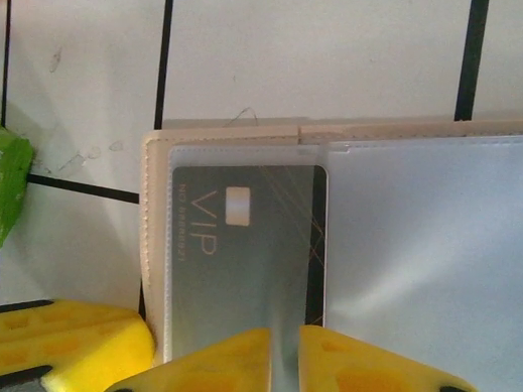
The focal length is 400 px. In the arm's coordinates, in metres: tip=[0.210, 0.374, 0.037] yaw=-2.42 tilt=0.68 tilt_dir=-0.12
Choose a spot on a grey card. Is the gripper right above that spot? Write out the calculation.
Grey card: pixel (245, 258)
Going straight down, the gripper lands at: (313, 329)
Gap right in the picture ~ -0.022 m
Gap up in the picture ~ 0.019 m
Picture right, in the arm's axes = (cos(yaw), sin(yaw)) = (cos(-2.42), sin(-2.42)) = (-0.751, -0.661)
Picture up, in the arm's axes = (-sin(yaw), cos(yaw)) = (0.661, -0.751)
Move = gap right * picture right + gap up * picture up = -0.022 * (-0.751, -0.661) + 0.019 * (0.661, -0.751) = (0.029, 0.000) m
Goal = tip + move = (0.210, 0.374) + (0.029, 0.000) = (0.239, 0.374) m
Length of the move = sqrt(0.029**2 + 0.000**2) = 0.029 m
Lined up (within 0.02 m)? 0.029 >= 0.02, so no
